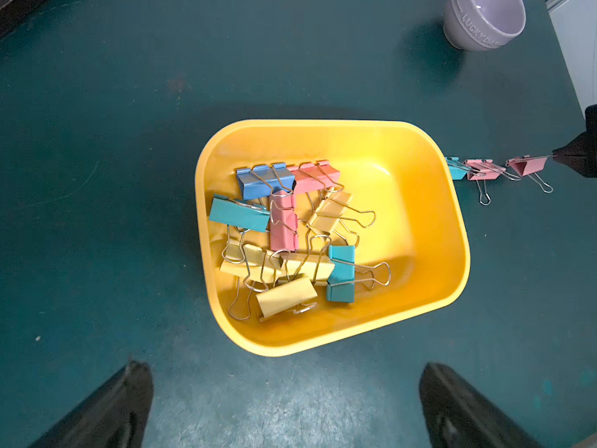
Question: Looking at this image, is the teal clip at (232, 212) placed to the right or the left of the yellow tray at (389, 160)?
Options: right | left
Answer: left

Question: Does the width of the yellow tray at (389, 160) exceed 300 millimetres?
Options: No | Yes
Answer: No

